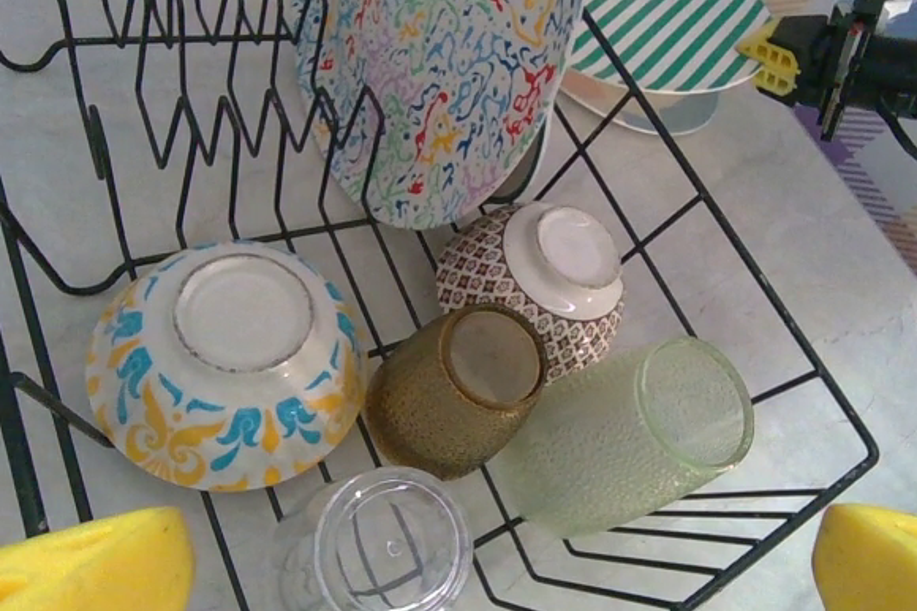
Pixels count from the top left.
Query: Gripper stays still; the yellow-and-blue bowl seen at (220,360) moves. Left or right in the image to align?
Result: right
Query: Seen in this image, does the gripper lie right or left of the brown patterned bowl seen at (547,282)?
Result: left
Query: Answer right or left: where is the yellow-and-blue bowl seen at (220,360) relative to the pale-green cup seen at (631,431) in the photo?
Result: left
Query: relative to the amber cup seen at (451,393), is the pale-green cup seen at (631,431) left or right in the picture?
Result: right
Query: Toward the amber cup seen at (451,393) in the image: is the brown patterned bowl seen at (547,282) moved up or down?
Result: down
Query: Picture-wise, does getting the pale-green cup seen at (631,431) to the brown patterned bowl seen at (547,282) require moving it down or up?
Result: up
Query: Would 4 in of travel straight ahead put the fingertips further forward than the yellow-and-blue bowl seen at (220,360)? (Y/N)
Result: N
Query: Would the fingertips stop short of the brown patterned bowl seen at (547,282) with the gripper advancing 17 in? (Y/N)
Result: N
